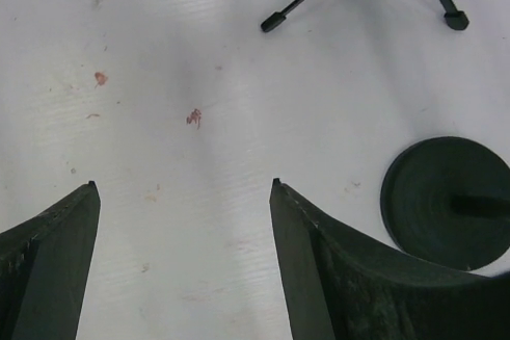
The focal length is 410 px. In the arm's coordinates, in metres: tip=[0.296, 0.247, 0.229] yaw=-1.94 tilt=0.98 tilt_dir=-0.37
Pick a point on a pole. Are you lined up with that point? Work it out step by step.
Pole: pixel (441, 200)
Where the gripper would land if lowered straight down: (196, 187)
Gap right in the picture ≈ 0.206 m
Gap up in the picture ≈ -0.014 m
Picture right, in the arm's axes = (cos(yaw), sin(yaw)) = (cos(-1.94), sin(-1.94)) = (-0.361, -0.933)
Picture up, in the arm's axes = (-sin(yaw), cos(yaw)) = (0.933, -0.361)
Move = gap right × picture right + gap up × picture up = 0.206 × (-0.361, -0.933) + (-0.014) × (0.933, -0.361) = (-0.087, -0.187) m
New position = tip + move = (0.296, 0.247) + (-0.087, -0.187) = (0.209, 0.060) m
Distance to move = √((-0.087)² + (-0.187)²) = 0.206 m
Lined up (within 0.02 m)? 0.206 ≥ 0.02, so no
